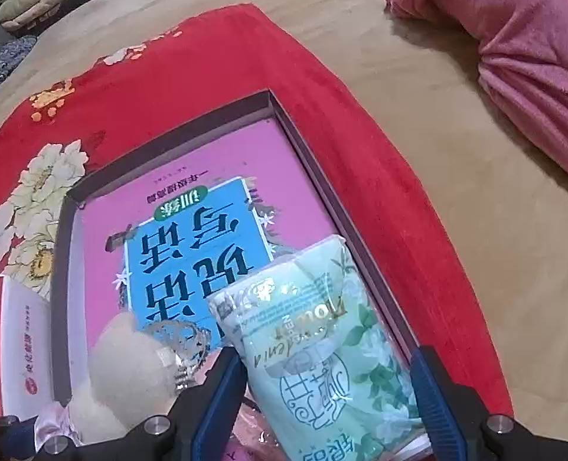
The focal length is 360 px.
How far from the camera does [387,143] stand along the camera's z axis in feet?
0.897

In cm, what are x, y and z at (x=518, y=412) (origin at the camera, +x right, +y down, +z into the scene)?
(12.9, 10.1, 15.2)

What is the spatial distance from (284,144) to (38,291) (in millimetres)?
269

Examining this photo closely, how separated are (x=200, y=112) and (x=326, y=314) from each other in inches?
12.88

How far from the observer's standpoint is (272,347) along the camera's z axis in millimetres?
106

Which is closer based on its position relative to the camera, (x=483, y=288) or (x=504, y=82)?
(x=483, y=288)

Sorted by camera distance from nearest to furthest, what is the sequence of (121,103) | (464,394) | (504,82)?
(464,394)
(504,82)
(121,103)

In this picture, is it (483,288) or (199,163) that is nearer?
(483,288)

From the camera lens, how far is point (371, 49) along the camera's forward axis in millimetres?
400

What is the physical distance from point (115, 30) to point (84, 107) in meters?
0.431

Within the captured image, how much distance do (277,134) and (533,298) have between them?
0.240 m

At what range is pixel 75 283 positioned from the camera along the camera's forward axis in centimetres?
27.7

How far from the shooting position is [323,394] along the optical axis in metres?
0.103

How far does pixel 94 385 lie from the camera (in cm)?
12.6

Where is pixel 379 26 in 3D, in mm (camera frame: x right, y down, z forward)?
(124, -290, 439)

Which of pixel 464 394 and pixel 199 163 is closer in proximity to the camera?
pixel 464 394

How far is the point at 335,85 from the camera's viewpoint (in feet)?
1.102

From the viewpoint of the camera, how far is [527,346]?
0.561ft

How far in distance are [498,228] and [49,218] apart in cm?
43.8

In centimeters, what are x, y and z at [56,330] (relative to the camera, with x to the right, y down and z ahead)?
(-17.6, 7.0, 22.9)

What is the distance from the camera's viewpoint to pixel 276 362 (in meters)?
0.105

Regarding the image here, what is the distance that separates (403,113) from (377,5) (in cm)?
31.6

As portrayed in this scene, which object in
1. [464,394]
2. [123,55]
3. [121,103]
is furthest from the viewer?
[123,55]
